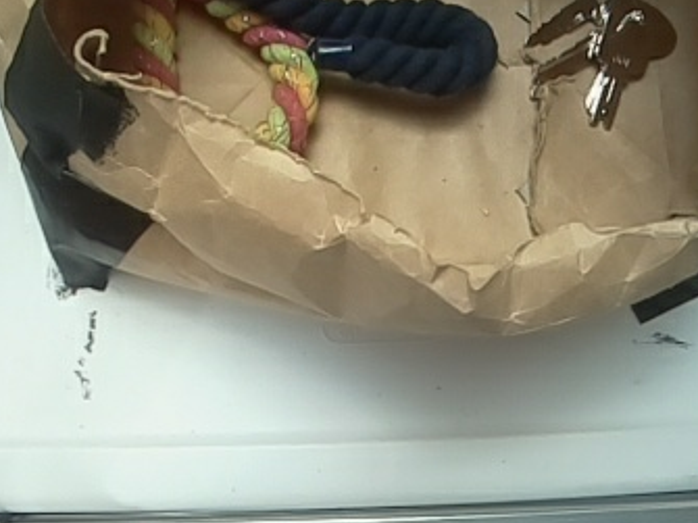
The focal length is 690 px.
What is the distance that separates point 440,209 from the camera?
11.53 inches

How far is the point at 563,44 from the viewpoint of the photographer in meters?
0.30

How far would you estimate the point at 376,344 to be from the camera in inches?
11.04

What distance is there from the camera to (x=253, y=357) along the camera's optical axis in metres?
0.28

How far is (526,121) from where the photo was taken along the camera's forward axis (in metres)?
0.30

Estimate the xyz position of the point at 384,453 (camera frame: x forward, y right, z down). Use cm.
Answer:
(27.3, 1.5, 7.7)

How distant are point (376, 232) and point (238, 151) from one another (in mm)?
38

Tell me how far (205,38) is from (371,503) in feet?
0.67

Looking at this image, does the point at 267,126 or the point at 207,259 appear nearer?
the point at 207,259

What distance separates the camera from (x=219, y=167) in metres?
0.17

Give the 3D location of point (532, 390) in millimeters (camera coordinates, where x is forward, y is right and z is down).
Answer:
(281, 75, 52)

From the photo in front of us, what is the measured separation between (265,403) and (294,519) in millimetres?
49

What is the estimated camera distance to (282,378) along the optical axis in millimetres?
276

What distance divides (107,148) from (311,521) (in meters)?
0.17

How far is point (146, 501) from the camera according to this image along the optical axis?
0.26m

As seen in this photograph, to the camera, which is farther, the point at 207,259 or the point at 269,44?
the point at 269,44

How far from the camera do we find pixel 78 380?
271mm

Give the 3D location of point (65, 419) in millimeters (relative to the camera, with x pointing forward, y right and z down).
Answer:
(268, -116, 64)

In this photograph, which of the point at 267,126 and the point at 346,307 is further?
the point at 267,126

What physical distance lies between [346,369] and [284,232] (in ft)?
0.40

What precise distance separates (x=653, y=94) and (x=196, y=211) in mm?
217
